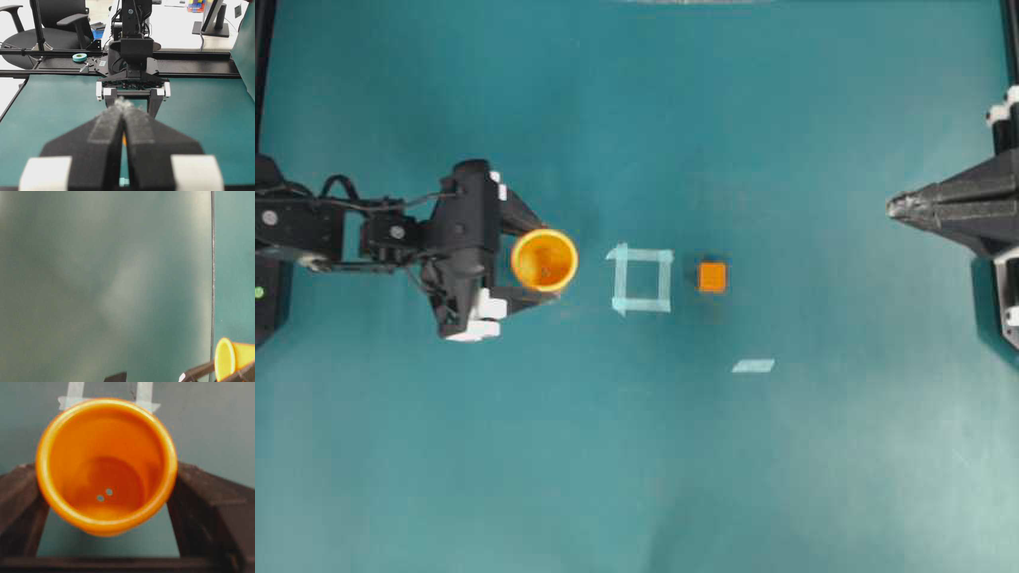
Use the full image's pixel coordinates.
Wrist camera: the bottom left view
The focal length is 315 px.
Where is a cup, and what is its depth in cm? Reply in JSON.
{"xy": [106, 465], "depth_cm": 16.3}
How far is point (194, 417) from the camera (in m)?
0.216
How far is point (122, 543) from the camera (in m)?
0.184
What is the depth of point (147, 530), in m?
0.187
